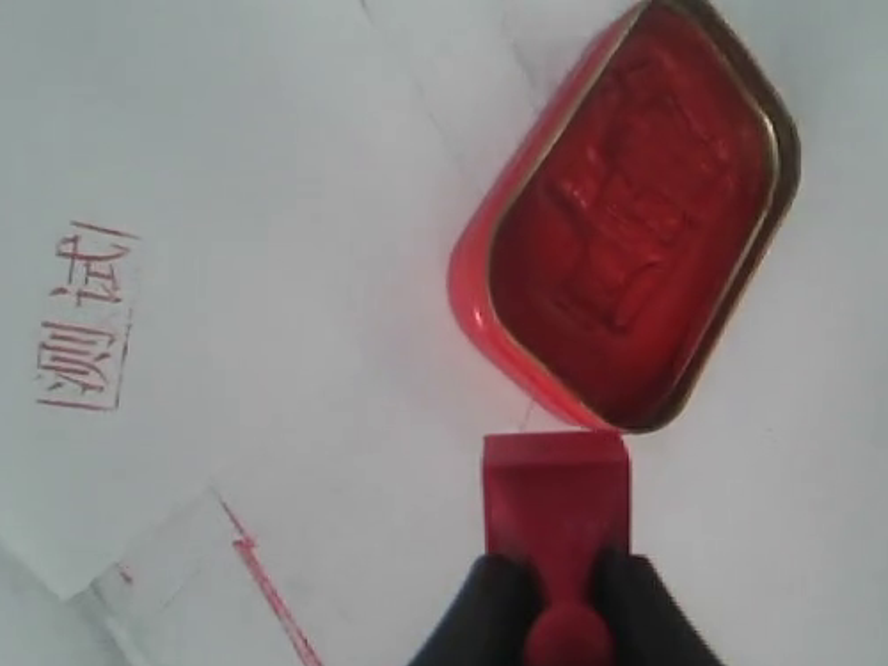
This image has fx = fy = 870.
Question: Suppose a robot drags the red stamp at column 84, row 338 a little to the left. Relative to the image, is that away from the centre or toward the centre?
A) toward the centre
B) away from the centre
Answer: B

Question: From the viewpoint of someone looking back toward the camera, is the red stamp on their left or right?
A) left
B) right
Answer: B

